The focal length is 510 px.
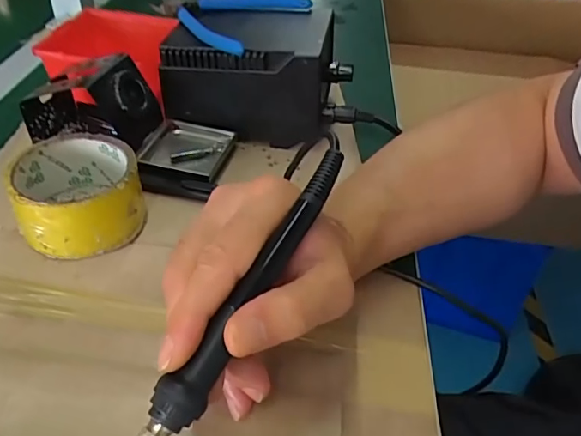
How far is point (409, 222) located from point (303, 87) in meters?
0.161

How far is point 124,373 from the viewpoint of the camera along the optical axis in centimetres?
27.8

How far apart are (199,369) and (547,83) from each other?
33.0 cm

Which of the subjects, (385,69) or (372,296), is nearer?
(372,296)

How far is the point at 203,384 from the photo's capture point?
206 millimetres

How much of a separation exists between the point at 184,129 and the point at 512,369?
1080 millimetres

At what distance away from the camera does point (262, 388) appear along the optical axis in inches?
9.80

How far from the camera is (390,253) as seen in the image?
33.2 centimetres

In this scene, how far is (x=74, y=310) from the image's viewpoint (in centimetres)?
30.7

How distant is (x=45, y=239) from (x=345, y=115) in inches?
10.31

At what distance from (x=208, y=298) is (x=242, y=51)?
0.251 metres

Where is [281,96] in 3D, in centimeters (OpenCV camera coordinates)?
(-0.7, -10.2, 43.2)

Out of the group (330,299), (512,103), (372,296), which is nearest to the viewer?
(330,299)

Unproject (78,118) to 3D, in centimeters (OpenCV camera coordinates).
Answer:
(-19.9, -9.4, 47.3)

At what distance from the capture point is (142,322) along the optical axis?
1.004 ft

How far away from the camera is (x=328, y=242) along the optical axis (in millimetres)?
251

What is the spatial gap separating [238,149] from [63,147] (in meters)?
0.151

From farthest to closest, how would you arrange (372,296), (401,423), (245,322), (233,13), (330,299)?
(233,13) > (372,296) > (401,423) > (330,299) > (245,322)

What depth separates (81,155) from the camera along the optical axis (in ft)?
1.252

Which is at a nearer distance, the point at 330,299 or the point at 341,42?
the point at 330,299

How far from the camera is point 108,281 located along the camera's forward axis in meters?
0.327

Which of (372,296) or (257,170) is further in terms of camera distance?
(257,170)

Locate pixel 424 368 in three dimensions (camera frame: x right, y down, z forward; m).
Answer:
(0.077, 0.087, 0.300)
